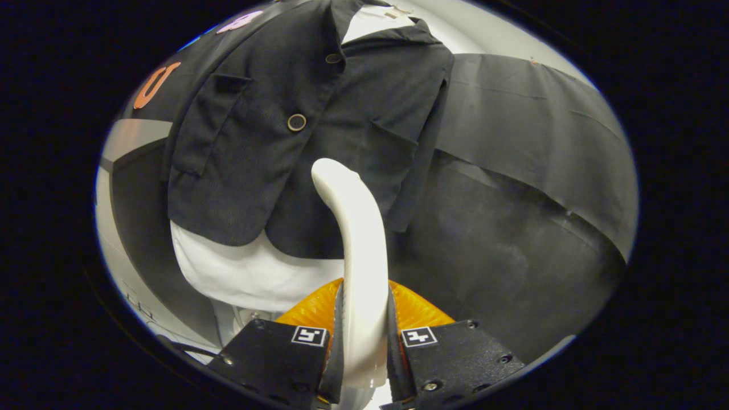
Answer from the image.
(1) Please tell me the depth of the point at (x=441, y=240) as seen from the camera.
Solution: Roughly 524 mm.
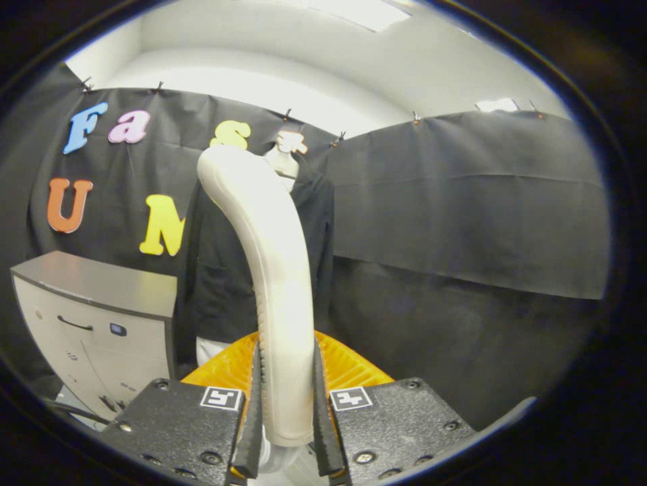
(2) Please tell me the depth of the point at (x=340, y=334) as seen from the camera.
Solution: Roughly 891 mm.
